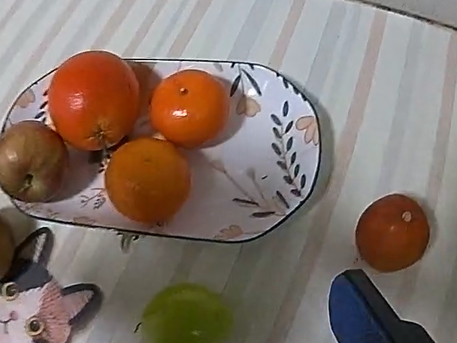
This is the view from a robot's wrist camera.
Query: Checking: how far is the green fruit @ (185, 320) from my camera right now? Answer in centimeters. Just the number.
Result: 28.3
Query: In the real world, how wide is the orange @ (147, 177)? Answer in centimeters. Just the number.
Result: 6.1
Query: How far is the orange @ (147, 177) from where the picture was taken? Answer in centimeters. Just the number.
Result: 32.4
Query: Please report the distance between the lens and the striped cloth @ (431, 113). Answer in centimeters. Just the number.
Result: 35.7
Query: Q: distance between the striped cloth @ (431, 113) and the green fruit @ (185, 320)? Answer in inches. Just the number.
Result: 10.7
